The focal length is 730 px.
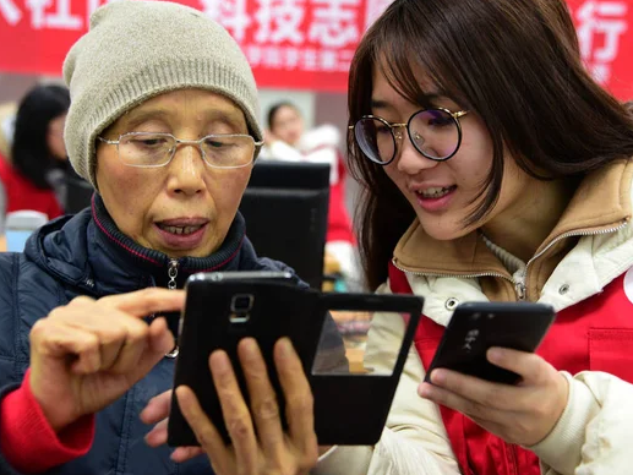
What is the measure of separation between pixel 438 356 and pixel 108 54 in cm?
80

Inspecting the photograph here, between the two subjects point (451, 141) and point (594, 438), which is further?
point (451, 141)

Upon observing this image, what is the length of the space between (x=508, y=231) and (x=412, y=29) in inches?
20.2

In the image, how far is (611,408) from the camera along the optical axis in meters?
1.22

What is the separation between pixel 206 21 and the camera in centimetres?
142

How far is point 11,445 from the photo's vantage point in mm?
990

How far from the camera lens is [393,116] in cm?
156

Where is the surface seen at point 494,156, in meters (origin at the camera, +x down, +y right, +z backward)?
(-0.17, 0.37, -1.52)

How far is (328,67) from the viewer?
375 cm

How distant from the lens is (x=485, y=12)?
148 cm

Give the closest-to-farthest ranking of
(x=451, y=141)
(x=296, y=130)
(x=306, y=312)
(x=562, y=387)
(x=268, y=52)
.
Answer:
(x=306, y=312) < (x=562, y=387) < (x=451, y=141) < (x=268, y=52) < (x=296, y=130)

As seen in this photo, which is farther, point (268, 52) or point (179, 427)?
point (268, 52)

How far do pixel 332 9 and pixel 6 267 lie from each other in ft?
8.76

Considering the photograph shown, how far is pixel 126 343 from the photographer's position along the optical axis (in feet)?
3.15

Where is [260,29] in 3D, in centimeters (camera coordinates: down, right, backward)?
(-103, -28, -364)

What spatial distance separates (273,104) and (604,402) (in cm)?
538

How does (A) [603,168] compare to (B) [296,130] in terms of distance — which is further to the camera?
(B) [296,130]

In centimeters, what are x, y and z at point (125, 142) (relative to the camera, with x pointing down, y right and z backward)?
(-17, -34, -132)

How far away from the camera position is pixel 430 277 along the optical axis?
166 centimetres

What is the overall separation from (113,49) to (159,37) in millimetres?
86

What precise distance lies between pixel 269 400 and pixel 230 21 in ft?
9.67

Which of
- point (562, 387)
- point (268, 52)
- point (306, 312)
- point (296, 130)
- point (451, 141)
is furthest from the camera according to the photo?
point (296, 130)

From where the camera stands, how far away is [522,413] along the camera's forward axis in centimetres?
115
